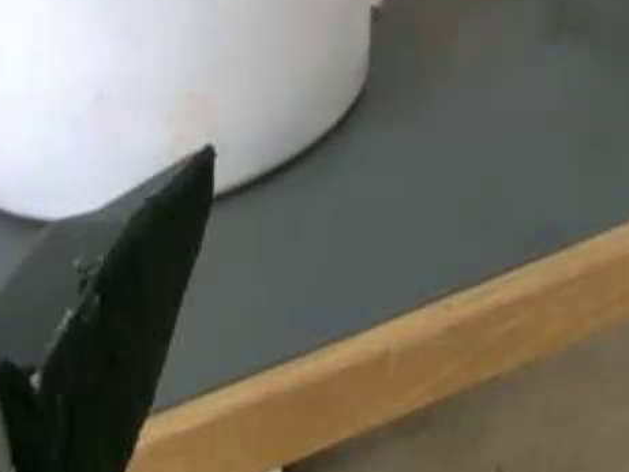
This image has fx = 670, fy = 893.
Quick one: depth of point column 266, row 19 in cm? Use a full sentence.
The distance from the camera to point column 266, row 19 comes out to 24.9 cm.
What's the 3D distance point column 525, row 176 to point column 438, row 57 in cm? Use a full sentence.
A string stretched from point column 525, row 176 to point column 438, row 57 would measure 10.6 cm.
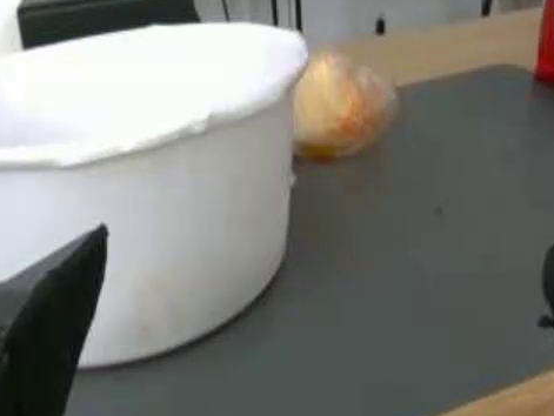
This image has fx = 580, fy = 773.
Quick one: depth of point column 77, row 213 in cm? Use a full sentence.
The distance from the camera to point column 77, row 213 comes out to 24.6 cm.
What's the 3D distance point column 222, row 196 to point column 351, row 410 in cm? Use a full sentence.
A string stretched from point column 222, row 196 to point column 351, row 410 would measure 9.5 cm.
